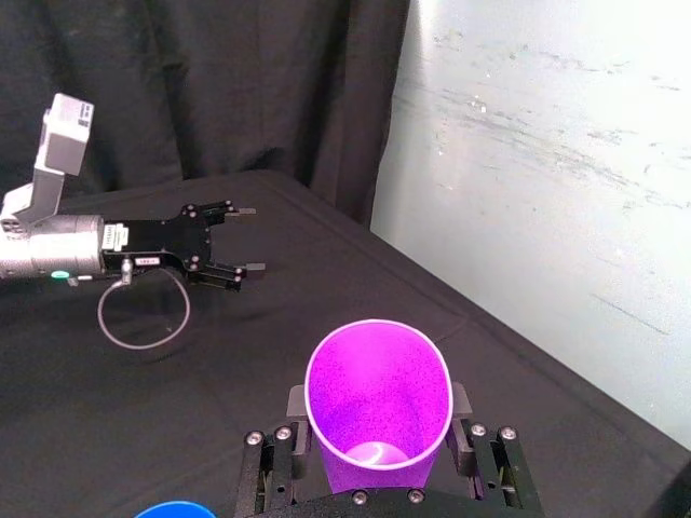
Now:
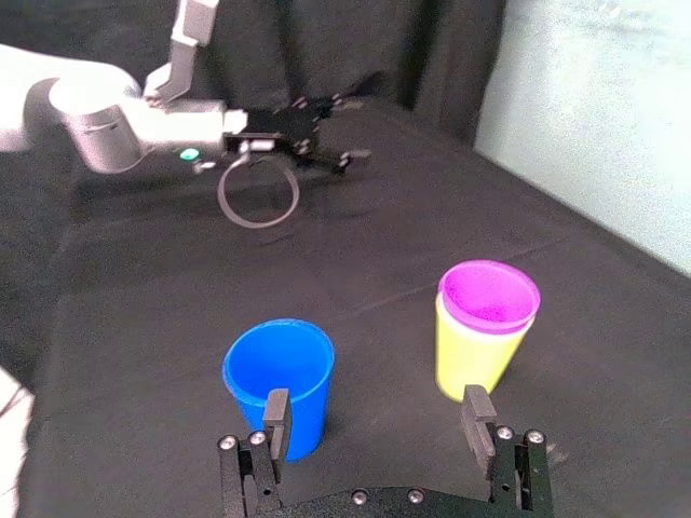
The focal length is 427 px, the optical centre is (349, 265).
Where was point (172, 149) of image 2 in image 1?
[38, 271]
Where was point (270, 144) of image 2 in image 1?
[156, 260]
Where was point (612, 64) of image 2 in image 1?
[485, 152]
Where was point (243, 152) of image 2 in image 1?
[125, 271]
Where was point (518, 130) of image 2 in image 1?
[410, 201]
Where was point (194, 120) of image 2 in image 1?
[64, 241]
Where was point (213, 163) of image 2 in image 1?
[90, 277]
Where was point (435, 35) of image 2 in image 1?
[328, 115]
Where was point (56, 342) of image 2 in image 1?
out of view
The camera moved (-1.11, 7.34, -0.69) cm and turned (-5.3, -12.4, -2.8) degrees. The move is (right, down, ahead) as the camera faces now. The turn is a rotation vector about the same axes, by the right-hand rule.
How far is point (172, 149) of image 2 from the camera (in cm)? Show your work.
Same point in image 1: (38, 271)
Lens distortion: small
Corrected for the turn = (38, 271) rotated by (5.3, 12.4, 2.8) degrees = (162, 222)
Parallax in y = 222 - 149 = 73 px
Pixels from centre = 222 - 265 = -43 px
Depth = (focal length * move down - pixels from centre * move ahead) / parallax = (427 * 7.34 - (-43) * (-0.69)) / 73 = (3134.18 - 29.67) / 73 = 3104.51 / 73 = 42.5 cm
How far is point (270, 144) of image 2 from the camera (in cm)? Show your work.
Same point in image 1: (156, 260)
Lens distortion: small
Corrected for the turn = (156, 260) rotated by (5.3, 12.4, 2.8) degrees = (259, 215)
Parallax in y = 215 - 144 = 71 px
Pixels from centre = 215 - 265 = -50 px
Depth = (focal length * move down - pixels from centre * move ahead) / parallax = (427 * 7.34 - (-50) * (-0.69)) / 71 = (3134.18 - 34.5) / 71 = 3099.68 / 71 = 43.7 cm
